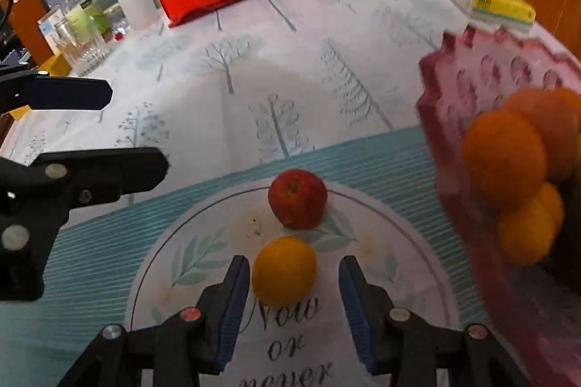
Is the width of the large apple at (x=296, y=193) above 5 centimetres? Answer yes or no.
No
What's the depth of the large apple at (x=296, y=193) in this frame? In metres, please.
0.142
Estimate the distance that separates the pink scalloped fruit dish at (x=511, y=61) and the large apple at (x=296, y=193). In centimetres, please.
20.9
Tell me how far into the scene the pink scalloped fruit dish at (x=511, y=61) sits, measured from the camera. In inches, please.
5.9
